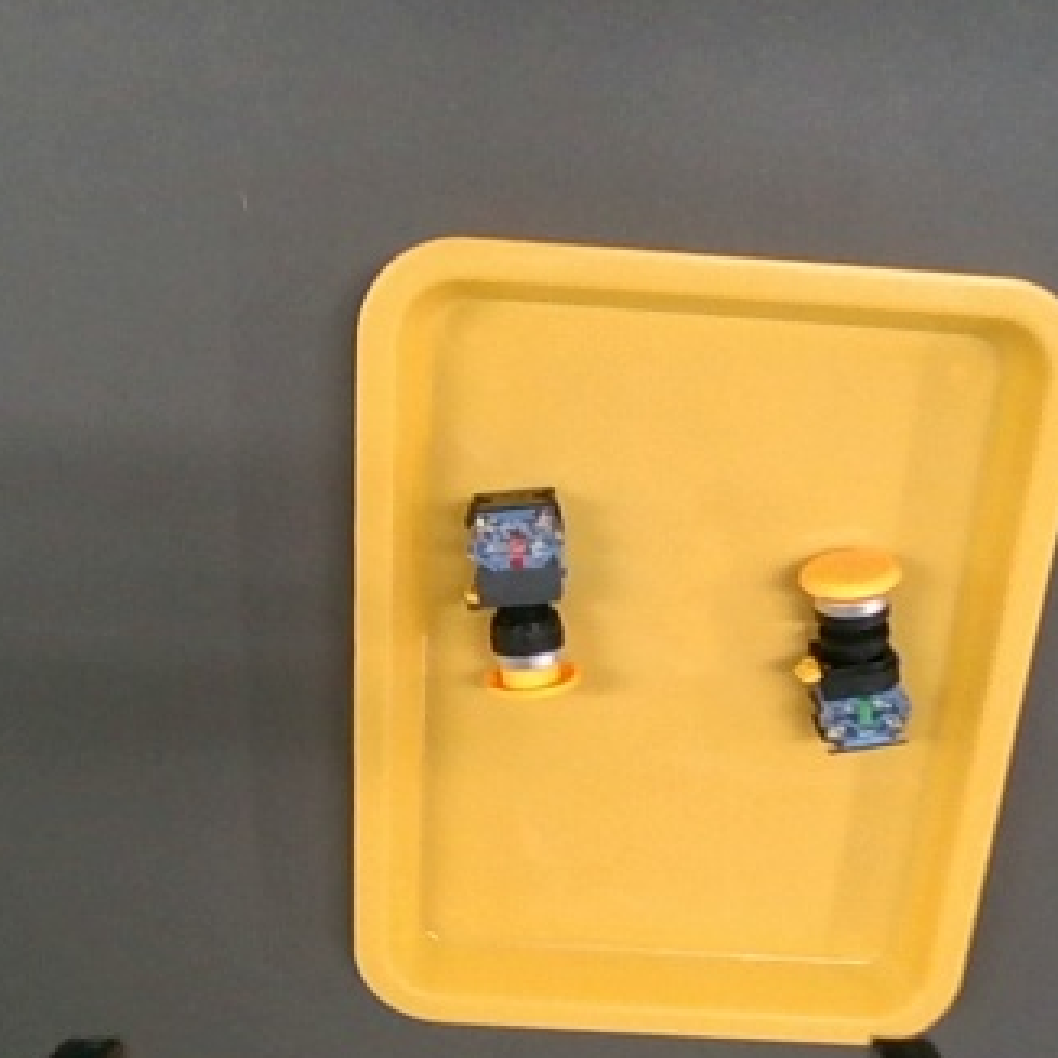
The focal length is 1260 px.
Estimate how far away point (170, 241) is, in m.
0.468
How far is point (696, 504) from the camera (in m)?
0.500
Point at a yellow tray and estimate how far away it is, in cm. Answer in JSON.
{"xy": [679, 868], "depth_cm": 56.0}
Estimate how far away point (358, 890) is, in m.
0.541
